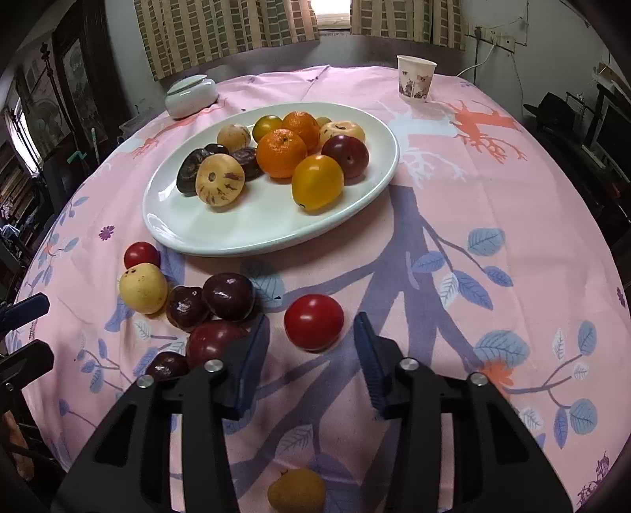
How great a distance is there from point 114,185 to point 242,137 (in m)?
0.268

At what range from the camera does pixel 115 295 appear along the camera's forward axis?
16.7 cm

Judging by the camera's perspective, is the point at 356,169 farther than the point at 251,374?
Yes

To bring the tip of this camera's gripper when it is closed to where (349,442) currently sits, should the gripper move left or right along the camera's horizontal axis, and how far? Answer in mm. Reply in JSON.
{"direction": "right", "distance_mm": 18}

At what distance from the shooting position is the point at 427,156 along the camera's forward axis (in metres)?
0.226

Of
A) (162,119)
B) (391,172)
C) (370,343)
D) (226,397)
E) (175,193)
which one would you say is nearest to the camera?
(226,397)

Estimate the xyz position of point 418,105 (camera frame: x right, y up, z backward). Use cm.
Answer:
(17.9, 25.8, -32.2)

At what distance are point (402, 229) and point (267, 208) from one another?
0.110 metres

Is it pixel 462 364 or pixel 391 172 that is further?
pixel 391 172

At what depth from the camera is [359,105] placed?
339 mm

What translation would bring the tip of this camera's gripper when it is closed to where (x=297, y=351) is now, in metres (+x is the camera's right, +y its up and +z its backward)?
(-0.010, -0.017, -0.003)

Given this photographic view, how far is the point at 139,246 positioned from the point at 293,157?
15.3 cm

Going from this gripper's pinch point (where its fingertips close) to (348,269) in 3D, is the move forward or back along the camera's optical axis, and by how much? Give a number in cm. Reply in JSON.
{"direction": "forward", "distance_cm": 3.1}

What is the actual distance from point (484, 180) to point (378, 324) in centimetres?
19.1

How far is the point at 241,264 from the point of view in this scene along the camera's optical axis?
17.4 cm

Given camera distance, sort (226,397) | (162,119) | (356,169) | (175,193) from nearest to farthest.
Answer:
1. (226,397)
2. (356,169)
3. (175,193)
4. (162,119)

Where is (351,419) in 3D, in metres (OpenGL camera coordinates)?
(0.020, -0.084, -0.105)

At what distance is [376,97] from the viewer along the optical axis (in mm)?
357

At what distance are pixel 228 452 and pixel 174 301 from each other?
0.327 ft

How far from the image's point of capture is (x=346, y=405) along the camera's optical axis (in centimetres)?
11.0

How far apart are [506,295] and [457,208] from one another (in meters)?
0.087

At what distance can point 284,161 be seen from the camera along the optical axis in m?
0.194

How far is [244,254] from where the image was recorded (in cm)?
14.4

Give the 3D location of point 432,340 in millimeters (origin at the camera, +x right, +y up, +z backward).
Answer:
(69, -48, -123)

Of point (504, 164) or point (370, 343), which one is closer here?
point (370, 343)

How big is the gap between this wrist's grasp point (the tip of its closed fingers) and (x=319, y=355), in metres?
0.019

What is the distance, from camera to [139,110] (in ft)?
3.581
